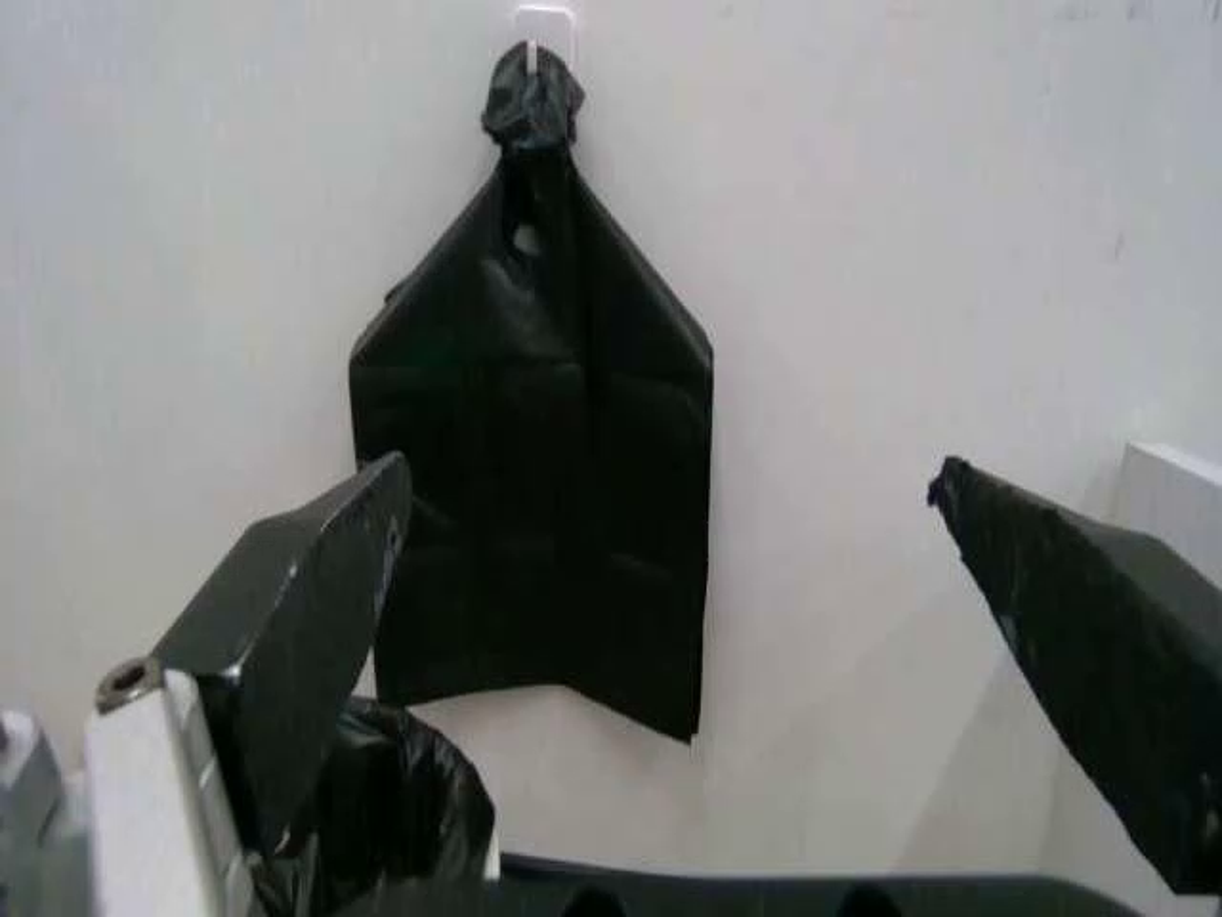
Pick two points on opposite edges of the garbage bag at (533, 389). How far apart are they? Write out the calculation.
Actual span ≈ 28.9 cm
Endpoints: (349, 383), (712, 396)
Span in the image = sqrt((712 - 349)^2 + (396 - 383)^2) = 363 px
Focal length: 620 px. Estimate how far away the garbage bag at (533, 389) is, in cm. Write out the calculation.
Depth = focal length * actual span / span in the image = 620 * 28.9 / 363 = 49.4 cm
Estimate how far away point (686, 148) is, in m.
0.481
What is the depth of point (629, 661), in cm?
54.0
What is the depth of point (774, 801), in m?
0.591
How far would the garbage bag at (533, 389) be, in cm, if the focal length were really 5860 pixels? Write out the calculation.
Depth = focal length * actual span / span in the image = 5860 * 28.9 / 363 = 466.5 cm
